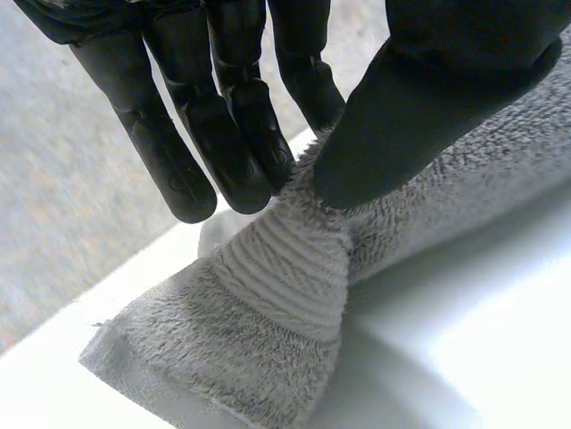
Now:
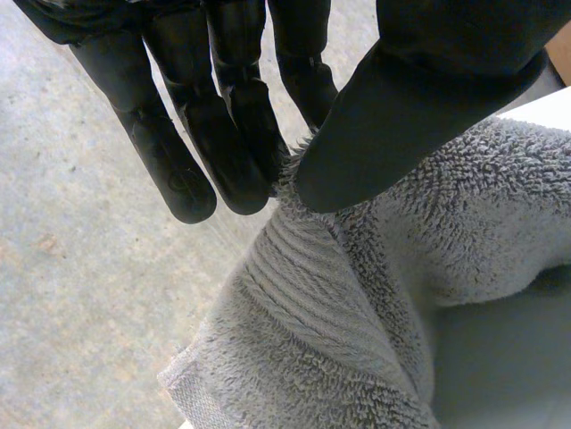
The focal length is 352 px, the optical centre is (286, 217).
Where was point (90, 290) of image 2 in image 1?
[1, 111]
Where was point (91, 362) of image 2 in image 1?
[2, 194]
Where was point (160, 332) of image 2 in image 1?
[88, 177]
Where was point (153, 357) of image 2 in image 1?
[78, 203]
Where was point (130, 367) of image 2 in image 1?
[50, 209]
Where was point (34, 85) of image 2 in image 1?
out of view
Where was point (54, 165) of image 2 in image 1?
out of view
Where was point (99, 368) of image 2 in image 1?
[12, 203]
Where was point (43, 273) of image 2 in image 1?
out of view
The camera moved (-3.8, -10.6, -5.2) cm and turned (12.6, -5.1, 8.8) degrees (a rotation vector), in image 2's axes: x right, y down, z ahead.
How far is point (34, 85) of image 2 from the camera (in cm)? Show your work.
Match in image 1: out of view, so can't triangulate
Estimated depth ≈ 62.8 cm
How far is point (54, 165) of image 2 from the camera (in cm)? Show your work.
Match in image 1: out of view, so can't triangulate
Estimated depth ≈ 62.6 cm
